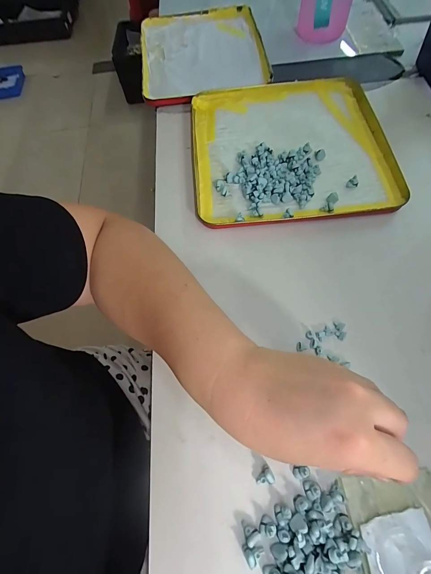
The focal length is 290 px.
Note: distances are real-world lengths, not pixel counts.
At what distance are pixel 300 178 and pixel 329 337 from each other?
195 millimetres

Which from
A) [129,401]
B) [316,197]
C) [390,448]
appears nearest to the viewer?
[390,448]

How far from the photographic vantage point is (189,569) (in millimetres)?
210

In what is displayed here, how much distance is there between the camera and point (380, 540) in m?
0.203

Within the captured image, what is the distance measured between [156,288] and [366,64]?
1.782ft

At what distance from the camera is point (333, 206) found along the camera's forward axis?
330mm

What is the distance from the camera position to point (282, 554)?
0.663ft

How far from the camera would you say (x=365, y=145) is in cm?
37.8

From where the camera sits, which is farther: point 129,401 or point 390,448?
point 129,401

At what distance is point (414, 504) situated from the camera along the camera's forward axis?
213mm

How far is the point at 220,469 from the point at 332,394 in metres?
0.132

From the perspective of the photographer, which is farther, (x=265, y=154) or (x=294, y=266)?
(x=265, y=154)

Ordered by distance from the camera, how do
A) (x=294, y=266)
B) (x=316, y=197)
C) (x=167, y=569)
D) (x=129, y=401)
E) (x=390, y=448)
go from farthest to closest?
1. (x=129, y=401)
2. (x=316, y=197)
3. (x=294, y=266)
4. (x=167, y=569)
5. (x=390, y=448)

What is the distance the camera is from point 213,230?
0.332m

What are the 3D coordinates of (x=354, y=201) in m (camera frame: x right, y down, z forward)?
(0.160, -0.099, 0.335)

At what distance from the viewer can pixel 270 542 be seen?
213 millimetres

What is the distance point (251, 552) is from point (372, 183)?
1.234ft

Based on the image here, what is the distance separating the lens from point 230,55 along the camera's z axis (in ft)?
1.787

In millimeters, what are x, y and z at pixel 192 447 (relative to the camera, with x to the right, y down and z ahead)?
(-19, 135, 244)

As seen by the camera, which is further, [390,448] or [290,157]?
[290,157]

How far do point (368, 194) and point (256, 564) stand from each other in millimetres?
365

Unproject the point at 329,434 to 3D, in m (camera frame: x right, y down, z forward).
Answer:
(0.058, 0.075, 0.148)

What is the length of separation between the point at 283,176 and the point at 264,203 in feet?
0.149
